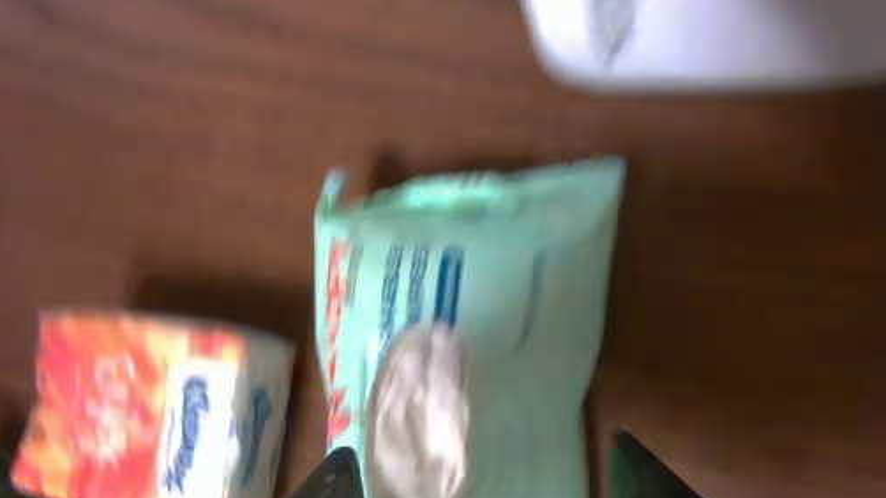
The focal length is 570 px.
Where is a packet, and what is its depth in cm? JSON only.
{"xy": [149, 451], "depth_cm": 14.7}
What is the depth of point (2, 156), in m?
0.218
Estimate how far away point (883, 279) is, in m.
0.124
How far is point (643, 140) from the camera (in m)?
0.143
